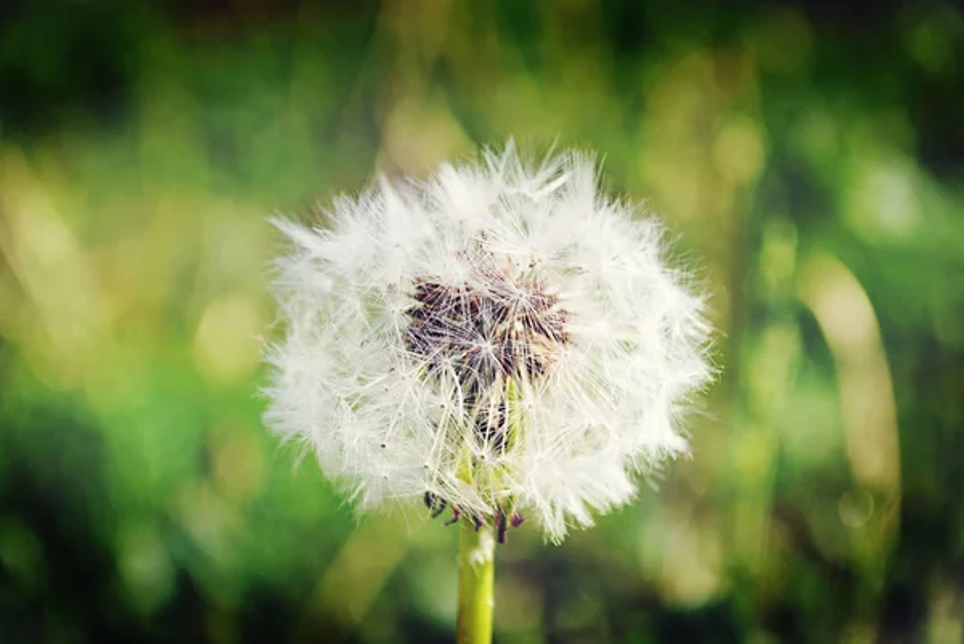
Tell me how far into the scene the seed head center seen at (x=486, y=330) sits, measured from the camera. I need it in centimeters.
That's 12.3 cm.
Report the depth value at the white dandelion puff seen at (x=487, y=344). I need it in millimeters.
Its depth is about 123 mm.
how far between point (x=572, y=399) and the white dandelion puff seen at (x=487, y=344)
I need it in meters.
roughly 0.013 m
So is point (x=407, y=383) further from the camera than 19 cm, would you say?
no
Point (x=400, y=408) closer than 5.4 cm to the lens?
no
